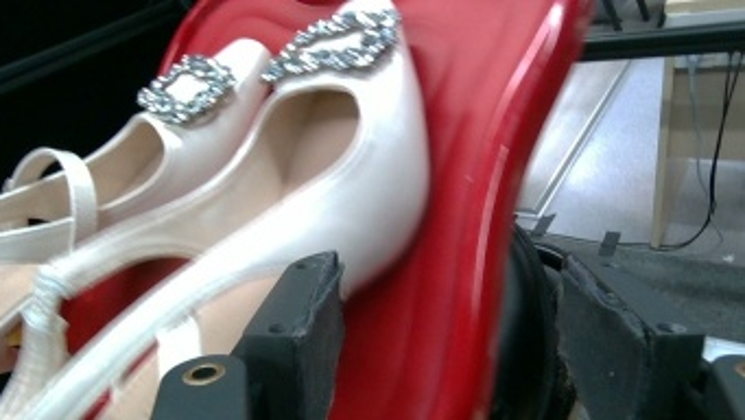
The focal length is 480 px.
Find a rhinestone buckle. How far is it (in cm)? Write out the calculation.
Location: (175, 112)
Edges: (156, 115), (221, 63)
Size in the image = √((221 − 156)² + (115 − 63)²) = 83 px
Actual size ≈ 4.1 cm
Distance from the camera = focal length × actual size ÷ size in the image = 480 × 4.1 ÷ 83 = 23.7 cm
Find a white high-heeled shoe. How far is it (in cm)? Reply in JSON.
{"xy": [175, 143], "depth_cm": 22.4}
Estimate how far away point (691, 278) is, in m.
1.41
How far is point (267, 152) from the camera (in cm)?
20.6
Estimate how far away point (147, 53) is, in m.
1.08
